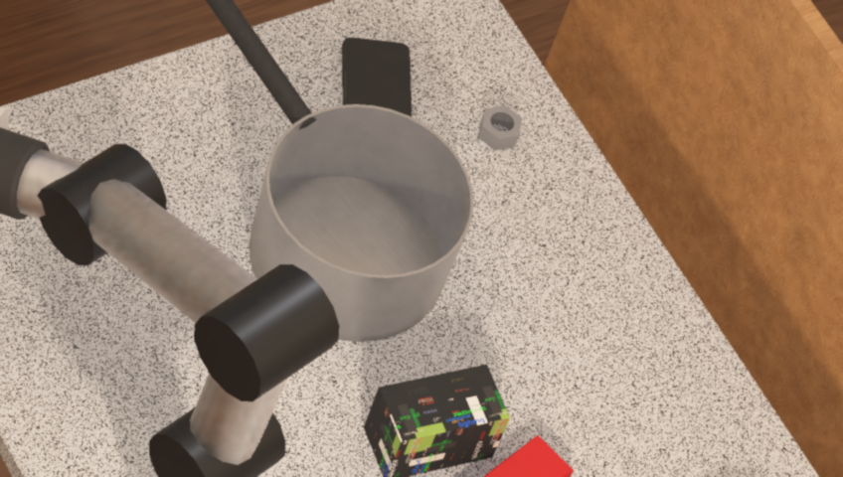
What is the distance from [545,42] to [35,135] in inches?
50.81

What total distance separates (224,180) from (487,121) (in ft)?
0.915

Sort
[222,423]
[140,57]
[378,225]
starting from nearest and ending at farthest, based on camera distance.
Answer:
[222,423] < [378,225] < [140,57]

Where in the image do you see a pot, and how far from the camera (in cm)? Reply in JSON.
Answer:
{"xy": [356, 202], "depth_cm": 325.7}

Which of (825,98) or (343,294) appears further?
(825,98)

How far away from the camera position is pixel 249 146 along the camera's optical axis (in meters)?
3.273

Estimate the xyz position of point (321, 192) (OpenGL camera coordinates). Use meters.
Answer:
(-0.098, 0.045, -3.255)

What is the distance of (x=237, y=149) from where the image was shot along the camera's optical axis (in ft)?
10.722

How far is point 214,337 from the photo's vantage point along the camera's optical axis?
2648mm

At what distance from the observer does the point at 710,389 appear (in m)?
3.224

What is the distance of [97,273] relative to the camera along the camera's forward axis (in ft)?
10.336

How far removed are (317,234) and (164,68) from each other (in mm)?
241

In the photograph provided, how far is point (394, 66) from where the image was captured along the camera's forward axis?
11.018 feet

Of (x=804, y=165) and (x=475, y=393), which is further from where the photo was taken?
(x=804, y=165)

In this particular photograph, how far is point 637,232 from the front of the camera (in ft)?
10.872

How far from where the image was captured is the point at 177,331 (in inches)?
123.32

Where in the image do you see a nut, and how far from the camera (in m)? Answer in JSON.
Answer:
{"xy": [496, 135], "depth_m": 3.320}

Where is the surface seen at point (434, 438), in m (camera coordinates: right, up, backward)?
(0.012, -0.184, -3.047)

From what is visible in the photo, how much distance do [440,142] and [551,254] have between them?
0.180m
